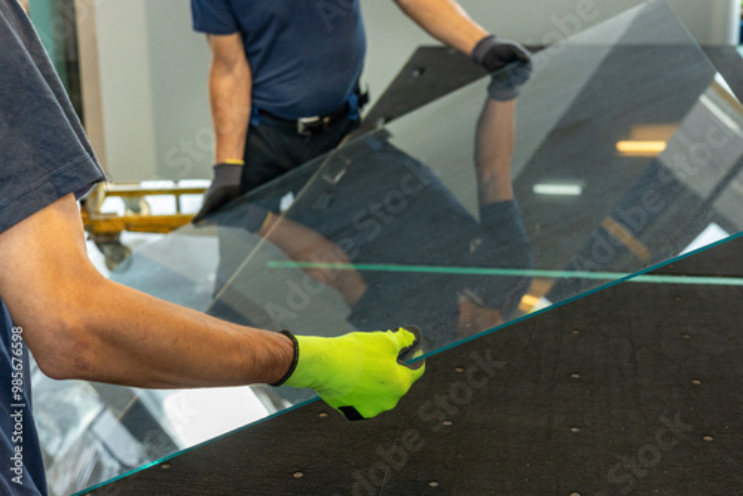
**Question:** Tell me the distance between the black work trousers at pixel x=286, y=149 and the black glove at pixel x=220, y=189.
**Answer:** 0.55 m

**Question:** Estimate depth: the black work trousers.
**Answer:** 4.00 m

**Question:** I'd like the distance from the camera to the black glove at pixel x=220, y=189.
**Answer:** 3.49 m

